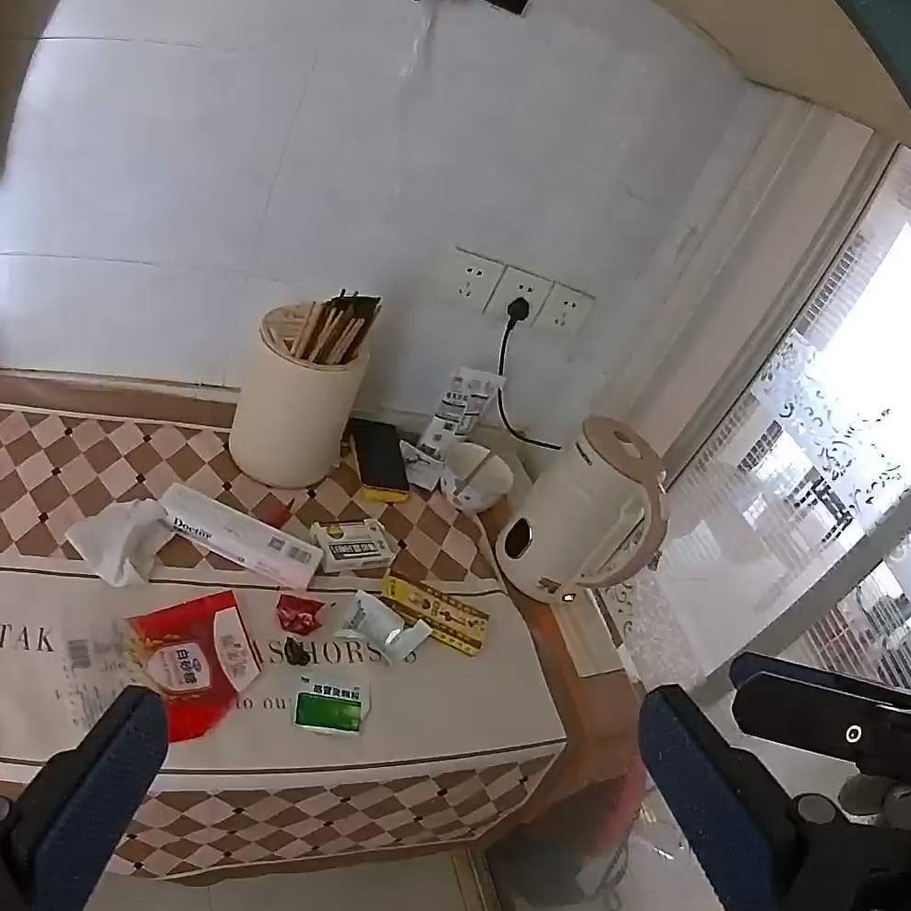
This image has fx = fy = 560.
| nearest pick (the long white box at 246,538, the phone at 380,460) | long white box |
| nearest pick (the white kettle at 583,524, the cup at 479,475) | white kettle |
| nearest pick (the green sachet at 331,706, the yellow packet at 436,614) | green sachet |
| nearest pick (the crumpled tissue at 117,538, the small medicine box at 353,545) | crumpled tissue |
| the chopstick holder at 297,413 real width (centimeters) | 13.6 |
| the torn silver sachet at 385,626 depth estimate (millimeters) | 633 |
